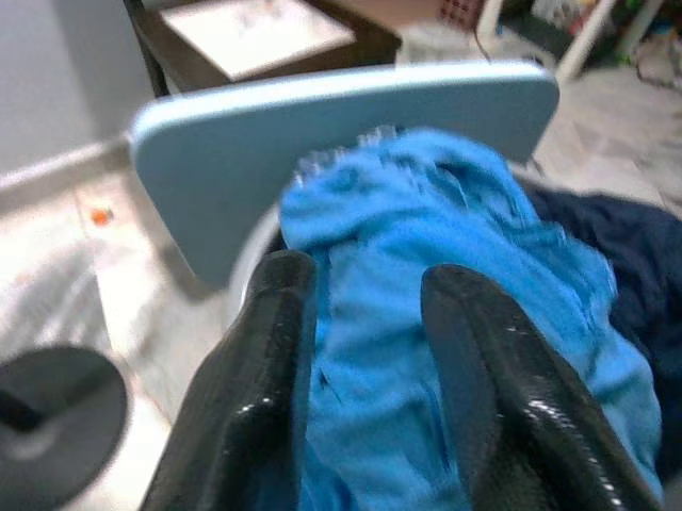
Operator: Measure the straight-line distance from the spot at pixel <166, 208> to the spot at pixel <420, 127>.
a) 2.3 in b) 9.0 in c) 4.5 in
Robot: b)
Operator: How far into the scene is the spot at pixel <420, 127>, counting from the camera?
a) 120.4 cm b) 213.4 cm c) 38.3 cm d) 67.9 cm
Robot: c)
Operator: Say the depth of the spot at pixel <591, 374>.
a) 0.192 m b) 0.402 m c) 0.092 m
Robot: a)
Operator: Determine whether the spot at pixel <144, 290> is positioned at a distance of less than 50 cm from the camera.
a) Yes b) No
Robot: b)
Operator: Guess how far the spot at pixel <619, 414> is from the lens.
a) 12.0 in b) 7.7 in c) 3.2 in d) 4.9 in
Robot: b)
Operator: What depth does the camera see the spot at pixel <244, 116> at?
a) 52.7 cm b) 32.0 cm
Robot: b)
